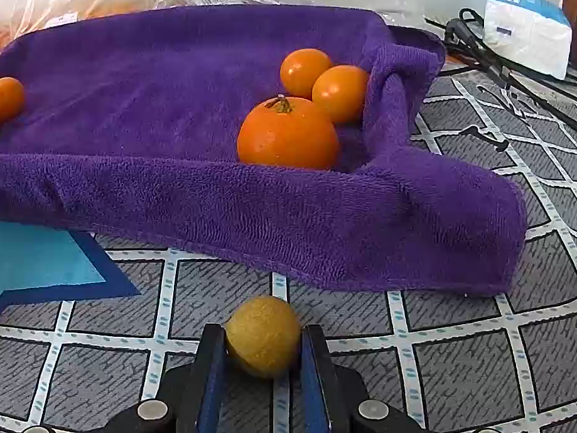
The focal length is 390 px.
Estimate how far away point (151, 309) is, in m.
0.138
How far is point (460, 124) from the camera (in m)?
0.198
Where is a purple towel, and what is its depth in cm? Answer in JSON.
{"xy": [161, 106], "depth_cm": 22.2}
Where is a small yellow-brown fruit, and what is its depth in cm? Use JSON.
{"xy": [263, 337], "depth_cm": 10.6}
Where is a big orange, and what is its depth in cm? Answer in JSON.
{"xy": [288, 132], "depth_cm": 14.4}
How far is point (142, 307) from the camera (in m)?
0.138
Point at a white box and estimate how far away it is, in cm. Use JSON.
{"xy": [528, 40], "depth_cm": 25.4}
